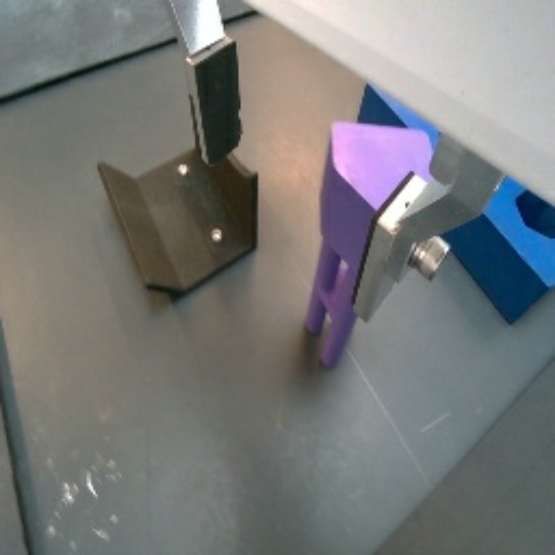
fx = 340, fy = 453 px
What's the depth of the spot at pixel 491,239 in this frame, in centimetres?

The depth is 29 centimetres.

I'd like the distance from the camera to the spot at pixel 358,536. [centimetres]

23 centimetres from the camera.

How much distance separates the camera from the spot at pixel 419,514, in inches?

Roughly 9 inches from the viewpoint.

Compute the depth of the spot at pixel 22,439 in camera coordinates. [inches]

Roughly 10 inches from the viewpoint.

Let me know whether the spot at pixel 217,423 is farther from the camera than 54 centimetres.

No.

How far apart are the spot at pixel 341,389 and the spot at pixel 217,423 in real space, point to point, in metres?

0.10 metres or so.

